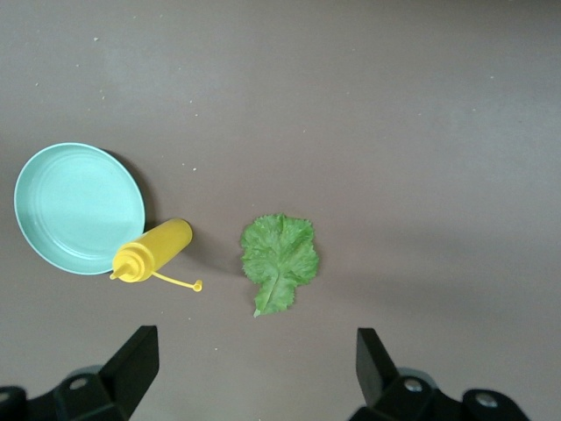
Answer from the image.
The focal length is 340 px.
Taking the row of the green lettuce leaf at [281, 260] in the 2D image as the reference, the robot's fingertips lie below it.
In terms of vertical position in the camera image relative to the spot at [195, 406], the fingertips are further up.
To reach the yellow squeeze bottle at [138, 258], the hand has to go left.
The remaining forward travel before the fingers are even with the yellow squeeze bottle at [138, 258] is 211 mm.
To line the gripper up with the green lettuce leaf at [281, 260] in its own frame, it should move 13 mm right and 53 mm down.
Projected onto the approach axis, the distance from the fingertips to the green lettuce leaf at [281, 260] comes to 340 mm.
